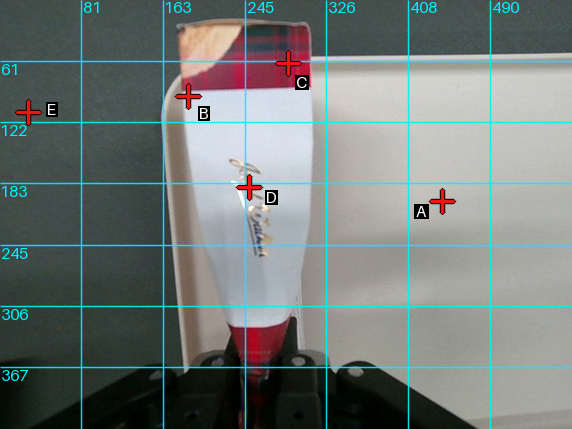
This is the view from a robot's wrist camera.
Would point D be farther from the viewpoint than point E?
No

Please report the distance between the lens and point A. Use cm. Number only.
23.5

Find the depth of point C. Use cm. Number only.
10.2

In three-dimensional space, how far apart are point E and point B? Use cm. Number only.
15.6

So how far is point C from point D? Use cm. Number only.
3.9

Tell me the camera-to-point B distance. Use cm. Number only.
10.3

